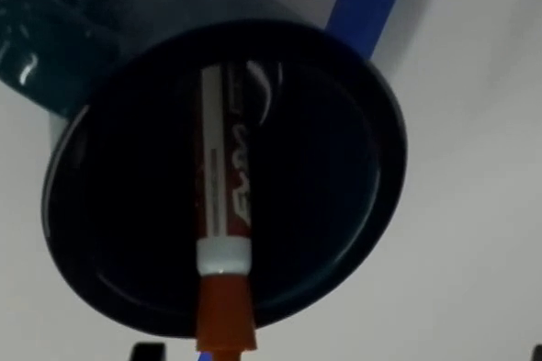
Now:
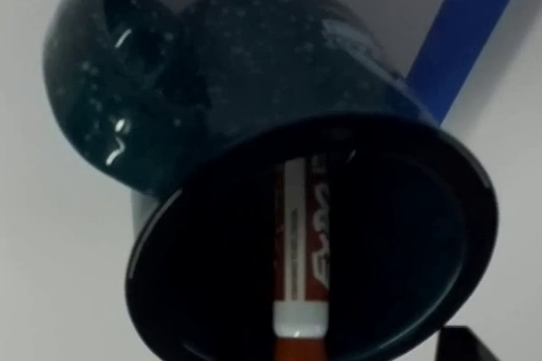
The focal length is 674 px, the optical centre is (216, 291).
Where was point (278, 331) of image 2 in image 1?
[202, 269]
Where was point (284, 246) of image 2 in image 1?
[204, 184]
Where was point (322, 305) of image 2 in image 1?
[245, 241]
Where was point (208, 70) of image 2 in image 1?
[122, 4]
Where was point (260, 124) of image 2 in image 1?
[171, 34]
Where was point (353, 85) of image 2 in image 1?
[261, 7]
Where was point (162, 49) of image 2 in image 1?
out of view
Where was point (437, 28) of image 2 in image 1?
out of view
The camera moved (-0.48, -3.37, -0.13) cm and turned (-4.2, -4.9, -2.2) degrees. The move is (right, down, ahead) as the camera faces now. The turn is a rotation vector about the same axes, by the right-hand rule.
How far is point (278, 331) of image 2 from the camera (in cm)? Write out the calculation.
Same point in image 1: (202, 269)
Lens distortion: small
With the camera's turn undone = (202, 269) rotated by (4.2, 4.9, 2.2) degrees = (262, 220)
Shift in y = 220 - 331 = -111 px
Pixels from centre = 220 - 291 = -71 px
Depth = (focal length · move down - pixels from centre · move ahead) / shift = (674 · (-3.37) - (-71) · (-0.13)) / (-111) = (-2271.38 - 9.23) / (-111) = -2280.61 / (-111) = 20.5 cm
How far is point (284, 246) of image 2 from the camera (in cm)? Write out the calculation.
Same point in image 1: (204, 184)
Lens distortion: small
With the camera's turn undone = (204, 184) rotated by (4.2, 4.9, 2.2) degrees = (267, 133)
Shift in y = 133 - 246 = -113 px
Pixels from centre = 133 - 291 = -158 px
Depth = (focal length · move down - pixels from centre · move ahead) / shift = (674 · (-3.37) - (-158) · (-0.13)) / (-113) = (-2271.38 - 20.54) / (-113) = -2291.92 / (-113) = 20.3 cm
